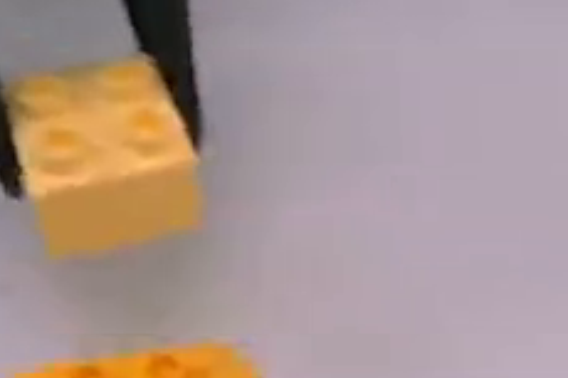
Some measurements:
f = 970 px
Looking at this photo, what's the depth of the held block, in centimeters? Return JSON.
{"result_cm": 18.3}
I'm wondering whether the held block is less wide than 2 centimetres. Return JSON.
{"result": false}
